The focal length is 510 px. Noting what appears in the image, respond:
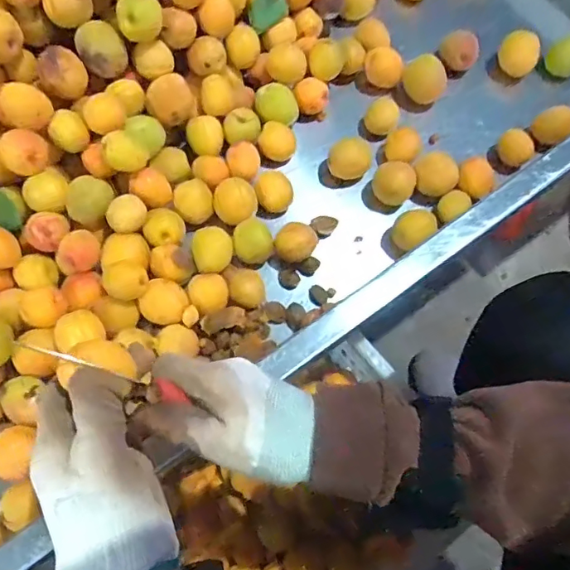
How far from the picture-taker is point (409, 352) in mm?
876

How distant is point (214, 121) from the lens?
515 mm

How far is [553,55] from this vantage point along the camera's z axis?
23.31 inches

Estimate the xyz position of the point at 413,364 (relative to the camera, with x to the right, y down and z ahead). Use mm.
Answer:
(219, 138, 874)

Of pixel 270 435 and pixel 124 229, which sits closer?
pixel 270 435

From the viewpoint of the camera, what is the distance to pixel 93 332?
0.421m

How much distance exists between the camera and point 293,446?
0.999 feet

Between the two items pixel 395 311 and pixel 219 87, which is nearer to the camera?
pixel 219 87

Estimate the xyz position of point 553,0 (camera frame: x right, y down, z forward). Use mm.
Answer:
(308, -326, 617)

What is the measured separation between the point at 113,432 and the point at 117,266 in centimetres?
19.3

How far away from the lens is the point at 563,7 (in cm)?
61.2

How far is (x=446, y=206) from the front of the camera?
0.503 metres

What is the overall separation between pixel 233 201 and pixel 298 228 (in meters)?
0.066

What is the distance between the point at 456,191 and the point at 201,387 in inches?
12.83

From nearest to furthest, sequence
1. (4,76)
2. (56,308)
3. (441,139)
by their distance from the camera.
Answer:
(56,308)
(4,76)
(441,139)

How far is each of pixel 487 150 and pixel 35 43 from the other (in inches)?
17.72

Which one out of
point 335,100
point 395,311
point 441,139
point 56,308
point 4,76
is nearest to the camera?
point 56,308

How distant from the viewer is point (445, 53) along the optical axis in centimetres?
56.4

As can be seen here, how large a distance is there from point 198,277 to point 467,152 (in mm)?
310

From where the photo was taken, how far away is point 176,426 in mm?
299

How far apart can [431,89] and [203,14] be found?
24.2 centimetres

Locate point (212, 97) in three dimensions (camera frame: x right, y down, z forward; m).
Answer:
(-0.071, -0.182, 0.513)
